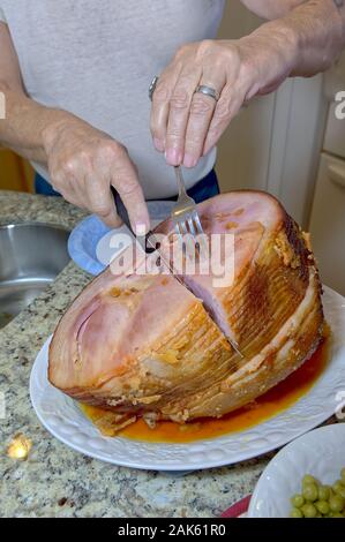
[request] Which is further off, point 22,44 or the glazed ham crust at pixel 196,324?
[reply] I'd go with point 22,44.
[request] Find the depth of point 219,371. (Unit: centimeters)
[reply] That's 71.3 cm.
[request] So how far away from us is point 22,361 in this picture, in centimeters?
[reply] I'd say 83.7 cm.
